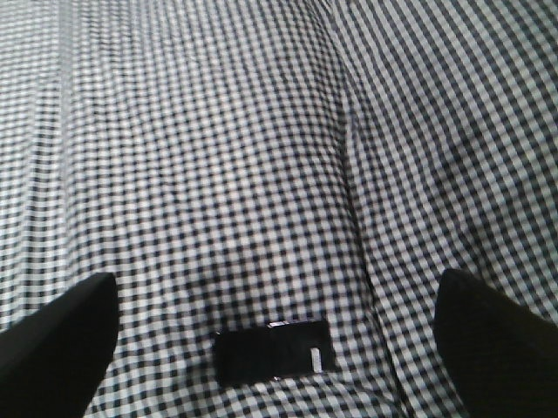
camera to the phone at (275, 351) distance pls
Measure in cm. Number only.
57.9
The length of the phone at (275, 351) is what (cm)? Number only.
16.1
